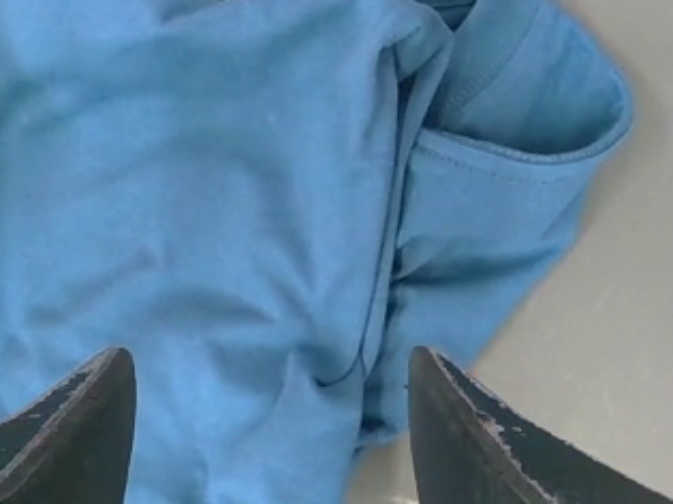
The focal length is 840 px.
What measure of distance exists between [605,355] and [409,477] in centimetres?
8.1

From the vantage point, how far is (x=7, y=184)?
316 mm

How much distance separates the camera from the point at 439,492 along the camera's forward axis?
121mm

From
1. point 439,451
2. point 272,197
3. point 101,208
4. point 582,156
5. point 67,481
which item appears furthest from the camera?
point 101,208

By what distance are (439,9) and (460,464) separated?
0.678 ft

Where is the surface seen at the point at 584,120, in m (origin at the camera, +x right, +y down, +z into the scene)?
(0.079, -0.042, 0.274)

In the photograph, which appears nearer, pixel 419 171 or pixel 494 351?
pixel 419 171

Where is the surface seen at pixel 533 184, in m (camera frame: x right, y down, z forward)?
(0.060, -0.021, 0.262)

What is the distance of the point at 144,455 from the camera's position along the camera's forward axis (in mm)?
289

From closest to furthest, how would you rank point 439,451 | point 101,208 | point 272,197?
point 439,451
point 272,197
point 101,208

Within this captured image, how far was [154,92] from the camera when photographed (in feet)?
0.948

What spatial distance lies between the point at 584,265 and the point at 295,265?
0.312 ft

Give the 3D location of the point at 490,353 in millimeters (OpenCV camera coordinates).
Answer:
(52, 35, 291)

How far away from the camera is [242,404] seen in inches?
11.02

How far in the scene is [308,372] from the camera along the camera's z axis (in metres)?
0.276

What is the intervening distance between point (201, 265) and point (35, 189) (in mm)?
77

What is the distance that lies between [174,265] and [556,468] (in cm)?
21.8

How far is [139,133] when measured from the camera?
0.965 ft

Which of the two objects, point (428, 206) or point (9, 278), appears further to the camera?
point (9, 278)

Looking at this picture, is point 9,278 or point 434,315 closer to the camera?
point 434,315

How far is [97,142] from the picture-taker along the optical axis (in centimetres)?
30.0

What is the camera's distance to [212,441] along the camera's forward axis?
28.2 centimetres

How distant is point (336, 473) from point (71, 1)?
0.589 feet
